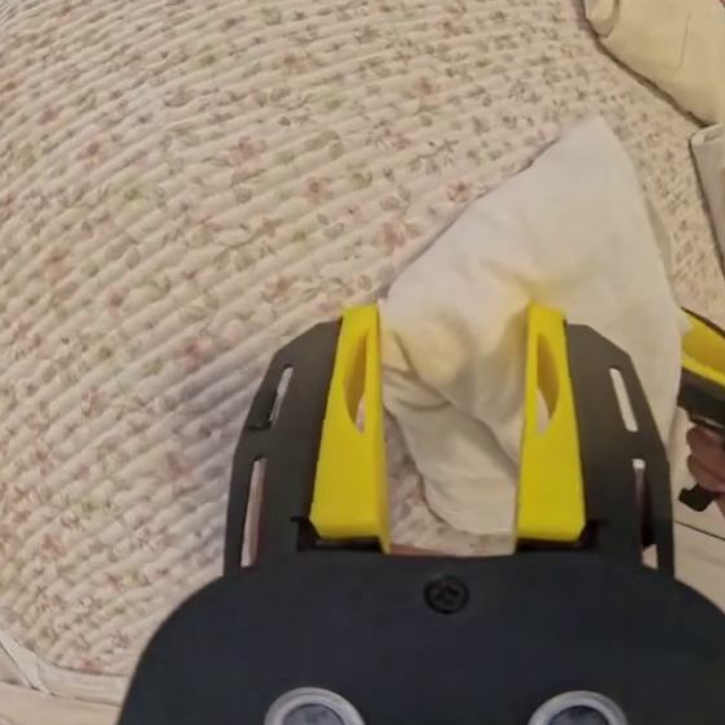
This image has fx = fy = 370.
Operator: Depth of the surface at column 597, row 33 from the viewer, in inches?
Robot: 8.0in.
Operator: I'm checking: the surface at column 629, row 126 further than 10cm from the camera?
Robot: Yes.
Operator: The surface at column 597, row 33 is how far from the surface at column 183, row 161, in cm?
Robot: 37.6cm.
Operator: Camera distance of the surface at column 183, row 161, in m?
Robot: 0.164m.
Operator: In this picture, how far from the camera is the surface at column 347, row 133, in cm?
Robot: 18.1cm.
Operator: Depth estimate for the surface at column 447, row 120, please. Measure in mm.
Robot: 194mm.
